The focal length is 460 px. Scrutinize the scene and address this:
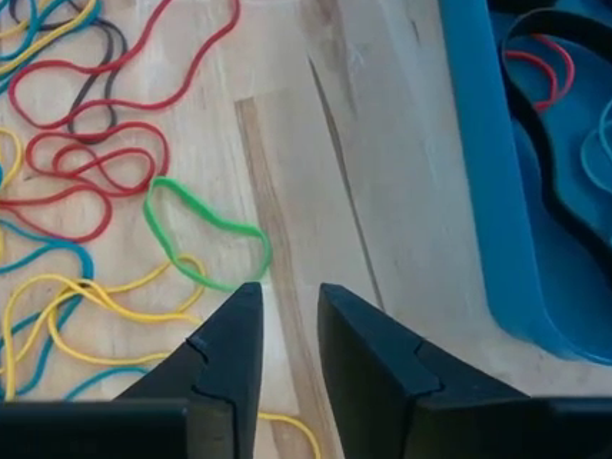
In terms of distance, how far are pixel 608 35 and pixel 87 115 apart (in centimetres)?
25.5

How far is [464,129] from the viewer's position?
0.222m

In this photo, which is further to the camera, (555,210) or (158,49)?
(158,49)

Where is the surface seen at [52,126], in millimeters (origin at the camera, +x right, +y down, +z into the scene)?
(-140, -57, 242)

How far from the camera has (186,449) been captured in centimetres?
3.4

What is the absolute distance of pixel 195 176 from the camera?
0.231 m

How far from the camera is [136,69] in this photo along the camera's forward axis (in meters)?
0.250

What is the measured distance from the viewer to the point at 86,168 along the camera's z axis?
0.234m

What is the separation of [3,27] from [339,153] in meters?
0.221

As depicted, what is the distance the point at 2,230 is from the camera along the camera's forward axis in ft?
0.749

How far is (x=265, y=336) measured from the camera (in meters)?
0.208

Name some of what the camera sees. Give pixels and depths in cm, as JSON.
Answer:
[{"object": "bin", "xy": [499, 188], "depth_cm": 16.8}]

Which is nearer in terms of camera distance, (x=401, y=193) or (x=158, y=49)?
(x=401, y=193)

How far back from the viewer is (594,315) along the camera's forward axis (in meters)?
0.201

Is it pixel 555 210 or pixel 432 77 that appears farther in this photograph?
pixel 432 77

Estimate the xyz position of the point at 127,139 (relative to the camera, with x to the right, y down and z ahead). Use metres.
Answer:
(-0.094, -0.048, 0.238)

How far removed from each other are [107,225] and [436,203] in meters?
0.159
